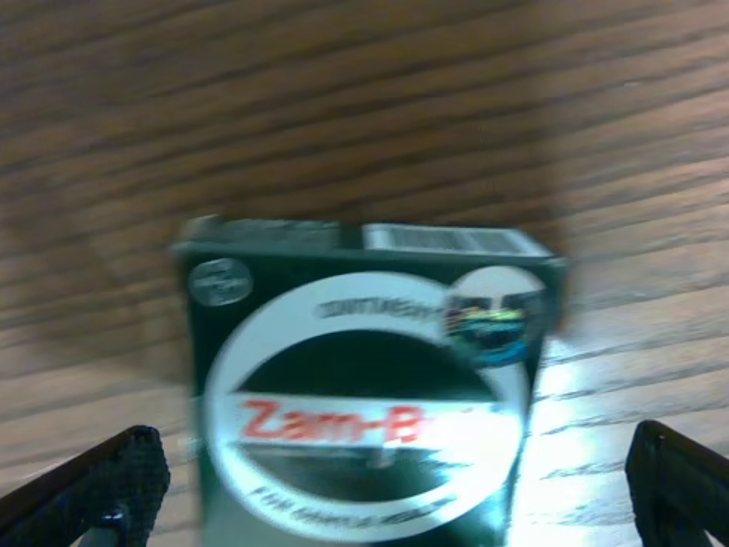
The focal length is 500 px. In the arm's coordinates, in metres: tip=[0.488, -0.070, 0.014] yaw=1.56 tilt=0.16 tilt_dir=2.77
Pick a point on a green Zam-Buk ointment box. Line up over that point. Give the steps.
Green Zam-Buk ointment box: at (369, 325)
Where the gripper would land: (379, 449)
Error right in the image ≈ -0.002 m
Error up in the image ≈ 0.029 m
Image right, in the arm's axes = (cos(yaw), sin(yaw)) = (cos(1.56), sin(1.56)) = (0.011, 1.000)
Image up, in the arm's axes = (-sin(yaw), cos(yaw)) = (-1.000, 0.011)
Move = error right × image right + error up × image up = -0.002 × (0.011, 1.000) + 0.029 × (-1.000, 0.011) = (-0.029, -0.002) m
Target = tip + move = (0.488, -0.070) + (-0.029, -0.002) = (0.459, -0.072) m
Distance to move = √((-0.029)² + (-0.002)²) = 0.029 m
Lined up to begin with (within 0.02 m)? 0.029 ≥ 0.02, so no
